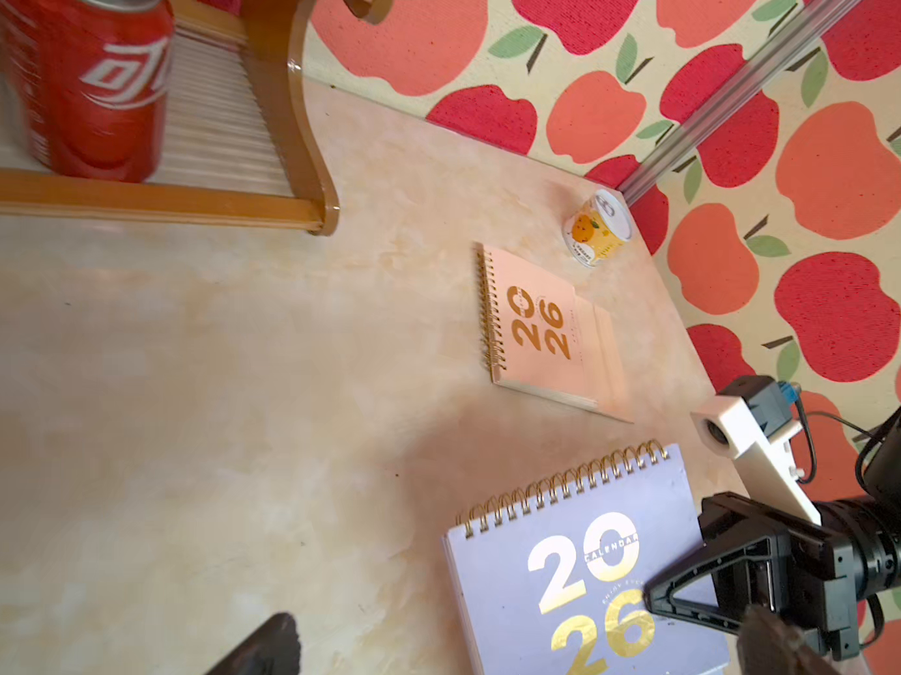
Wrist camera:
Query: How much approach distance remains between the fingertips and the red can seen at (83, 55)?
Result: 6.6 inches
Query: In this picture, the red can is left of the gripper or right?
Result: Left
Query: How far is the red can displaced vertically from the end effector's aim, in the end effector frame?
Result: Up 4.8 inches
